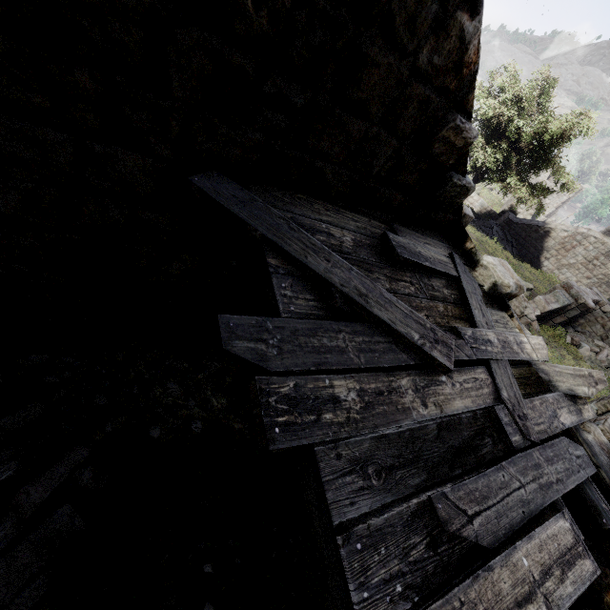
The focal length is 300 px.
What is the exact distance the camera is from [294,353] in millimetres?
1899

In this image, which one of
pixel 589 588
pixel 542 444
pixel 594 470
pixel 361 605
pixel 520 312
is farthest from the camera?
pixel 520 312

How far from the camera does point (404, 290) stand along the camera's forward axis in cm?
317

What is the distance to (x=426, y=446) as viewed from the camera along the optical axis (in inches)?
81.8

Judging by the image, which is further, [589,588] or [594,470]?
[589,588]

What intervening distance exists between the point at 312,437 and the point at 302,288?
42.7 inches

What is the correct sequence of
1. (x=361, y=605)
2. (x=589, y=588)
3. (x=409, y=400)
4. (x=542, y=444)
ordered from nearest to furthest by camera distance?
(x=361, y=605), (x=409, y=400), (x=542, y=444), (x=589, y=588)

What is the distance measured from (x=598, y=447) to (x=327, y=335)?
3990mm

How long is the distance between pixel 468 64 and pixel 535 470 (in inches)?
138

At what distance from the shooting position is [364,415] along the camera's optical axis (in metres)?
1.93

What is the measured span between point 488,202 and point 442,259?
39167mm

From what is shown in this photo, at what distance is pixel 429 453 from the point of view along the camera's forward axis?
2.06m

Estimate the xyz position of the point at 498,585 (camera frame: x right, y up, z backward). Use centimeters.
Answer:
(107, -154, -168)

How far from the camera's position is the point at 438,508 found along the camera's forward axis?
1.82m

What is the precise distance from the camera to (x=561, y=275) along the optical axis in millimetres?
26812

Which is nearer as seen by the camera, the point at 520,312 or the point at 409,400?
the point at 409,400

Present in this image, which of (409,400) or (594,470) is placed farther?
(594,470)

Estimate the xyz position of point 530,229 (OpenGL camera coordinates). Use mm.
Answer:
(19654, 6607, -26594)

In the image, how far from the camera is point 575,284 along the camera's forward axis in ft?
51.8

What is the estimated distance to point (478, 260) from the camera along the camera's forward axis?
15.1 feet

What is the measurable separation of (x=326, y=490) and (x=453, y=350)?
166cm

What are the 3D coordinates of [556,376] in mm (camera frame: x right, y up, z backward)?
(3172, -897, -3852)

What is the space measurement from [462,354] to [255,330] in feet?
6.59
